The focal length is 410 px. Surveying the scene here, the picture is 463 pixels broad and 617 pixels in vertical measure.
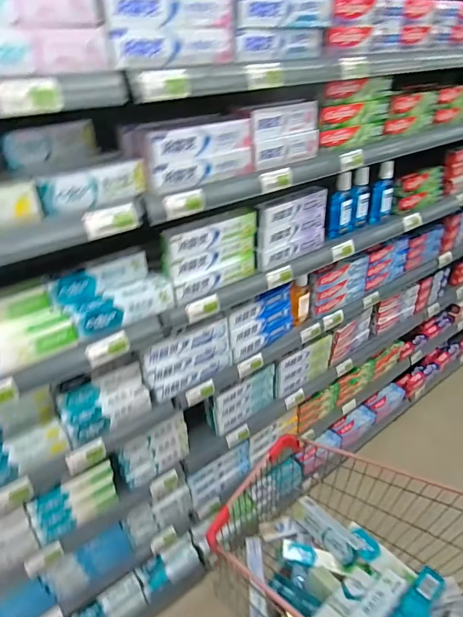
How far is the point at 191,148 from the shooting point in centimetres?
75.1

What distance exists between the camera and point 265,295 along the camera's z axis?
1.061 meters

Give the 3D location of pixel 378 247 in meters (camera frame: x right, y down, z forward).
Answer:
(0.448, -0.187, 1.254)

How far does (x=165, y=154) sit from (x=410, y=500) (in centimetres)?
90.7

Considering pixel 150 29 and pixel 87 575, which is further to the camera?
pixel 87 575

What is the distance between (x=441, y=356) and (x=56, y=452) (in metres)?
1.728

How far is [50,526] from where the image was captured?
926 millimetres

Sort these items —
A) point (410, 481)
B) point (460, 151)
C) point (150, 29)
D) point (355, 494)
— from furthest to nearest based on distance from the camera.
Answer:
point (460, 151) → point (355, 494) → point (410, 481) → point (150, 29)

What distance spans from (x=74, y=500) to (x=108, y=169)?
0.733m

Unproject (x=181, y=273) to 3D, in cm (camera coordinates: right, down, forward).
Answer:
(-10.5, -7.4, 87.0)

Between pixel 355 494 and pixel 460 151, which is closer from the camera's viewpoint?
pixel 355 494

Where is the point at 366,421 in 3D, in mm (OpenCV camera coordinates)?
(540, 453, 1650)

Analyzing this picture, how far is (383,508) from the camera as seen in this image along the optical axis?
988 millimetres

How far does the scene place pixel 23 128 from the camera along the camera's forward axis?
709 millimetres

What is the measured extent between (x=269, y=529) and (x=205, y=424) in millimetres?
328

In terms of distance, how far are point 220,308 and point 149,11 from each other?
1.880 feet

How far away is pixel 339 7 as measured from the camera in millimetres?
835

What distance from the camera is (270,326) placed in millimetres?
1120

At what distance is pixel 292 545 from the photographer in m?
1.033

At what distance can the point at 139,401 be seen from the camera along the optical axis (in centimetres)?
94.5

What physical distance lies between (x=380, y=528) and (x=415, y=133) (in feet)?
3.436

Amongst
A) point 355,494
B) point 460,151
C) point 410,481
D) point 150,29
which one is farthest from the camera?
point 460,151
